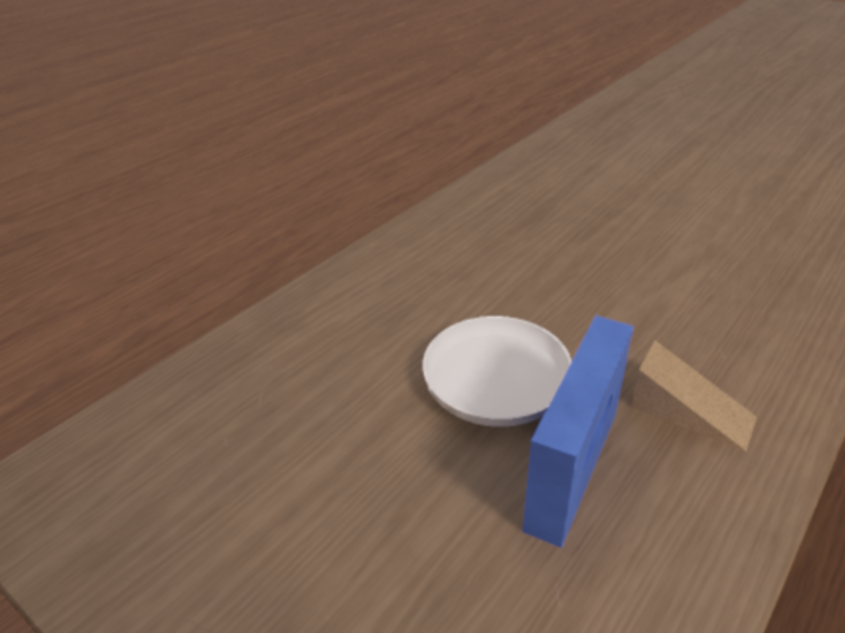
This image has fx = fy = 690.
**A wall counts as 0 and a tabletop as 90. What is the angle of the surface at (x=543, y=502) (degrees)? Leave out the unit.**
0

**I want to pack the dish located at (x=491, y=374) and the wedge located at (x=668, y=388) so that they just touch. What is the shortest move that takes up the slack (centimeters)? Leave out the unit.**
5.2

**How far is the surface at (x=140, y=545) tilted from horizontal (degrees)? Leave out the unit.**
0

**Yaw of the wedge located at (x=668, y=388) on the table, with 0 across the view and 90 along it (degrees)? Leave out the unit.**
32

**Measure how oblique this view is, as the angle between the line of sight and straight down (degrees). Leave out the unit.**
51

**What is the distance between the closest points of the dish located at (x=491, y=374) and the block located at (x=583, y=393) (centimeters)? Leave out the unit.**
1.2

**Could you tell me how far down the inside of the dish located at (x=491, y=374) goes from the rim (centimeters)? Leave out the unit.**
1.6

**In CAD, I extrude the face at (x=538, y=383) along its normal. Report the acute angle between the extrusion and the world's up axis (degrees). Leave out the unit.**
0

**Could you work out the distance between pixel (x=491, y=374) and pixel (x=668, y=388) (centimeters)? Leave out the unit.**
15.0

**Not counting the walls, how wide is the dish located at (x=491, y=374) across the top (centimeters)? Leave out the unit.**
12.4

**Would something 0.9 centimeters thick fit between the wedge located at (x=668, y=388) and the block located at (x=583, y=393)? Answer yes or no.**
yes

